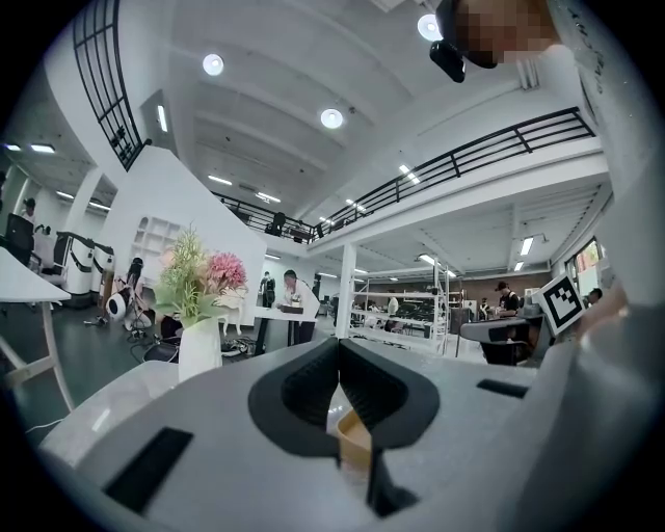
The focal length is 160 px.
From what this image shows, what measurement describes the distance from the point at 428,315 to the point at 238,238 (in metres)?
3.80

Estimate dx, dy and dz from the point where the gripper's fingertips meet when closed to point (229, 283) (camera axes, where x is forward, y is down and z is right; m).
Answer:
(0.105, -0.023, -0.171)

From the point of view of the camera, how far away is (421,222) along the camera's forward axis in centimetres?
239.3

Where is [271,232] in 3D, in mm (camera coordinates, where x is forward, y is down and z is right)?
(5057, -1064, -2134)

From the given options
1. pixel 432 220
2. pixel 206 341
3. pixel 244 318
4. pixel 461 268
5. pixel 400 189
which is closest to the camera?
pixel 206 341

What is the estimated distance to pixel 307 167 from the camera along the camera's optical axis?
5547 mm

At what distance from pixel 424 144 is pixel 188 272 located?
5.54 m

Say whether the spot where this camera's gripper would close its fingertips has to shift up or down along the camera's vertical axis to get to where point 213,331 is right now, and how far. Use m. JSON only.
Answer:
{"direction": "down", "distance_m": 0.044}

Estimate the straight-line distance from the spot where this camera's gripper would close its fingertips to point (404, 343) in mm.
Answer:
2451

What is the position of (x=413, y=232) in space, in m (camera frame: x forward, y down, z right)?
(2.868, -0.617, 1.543)

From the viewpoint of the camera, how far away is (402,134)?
313.3 cm

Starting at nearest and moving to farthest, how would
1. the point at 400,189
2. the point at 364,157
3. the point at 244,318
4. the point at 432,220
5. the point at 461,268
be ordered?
the point at 432,220, the point at 244,318, the point at 400,189, the point at 364,157, the point at 461,268

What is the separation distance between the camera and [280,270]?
5447 mm

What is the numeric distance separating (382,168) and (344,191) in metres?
1.91

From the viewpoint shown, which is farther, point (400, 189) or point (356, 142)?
point (356, 142)

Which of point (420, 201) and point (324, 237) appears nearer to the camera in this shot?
point (420, 201)

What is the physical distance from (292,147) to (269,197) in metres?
3.27

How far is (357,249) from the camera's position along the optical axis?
447.8 cm

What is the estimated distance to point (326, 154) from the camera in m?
4.99

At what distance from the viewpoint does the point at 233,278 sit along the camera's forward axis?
0.22 m

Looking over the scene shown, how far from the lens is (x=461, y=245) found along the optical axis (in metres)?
3.47

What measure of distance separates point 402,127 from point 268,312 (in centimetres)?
495.7

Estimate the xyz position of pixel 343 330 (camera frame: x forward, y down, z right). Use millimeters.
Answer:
(3167, 1435, 187)

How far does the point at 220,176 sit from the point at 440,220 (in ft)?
27.68

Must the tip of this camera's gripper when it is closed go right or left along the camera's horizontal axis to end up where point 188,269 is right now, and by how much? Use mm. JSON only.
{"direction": "left", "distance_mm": 205}

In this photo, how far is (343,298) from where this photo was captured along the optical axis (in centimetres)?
340.4
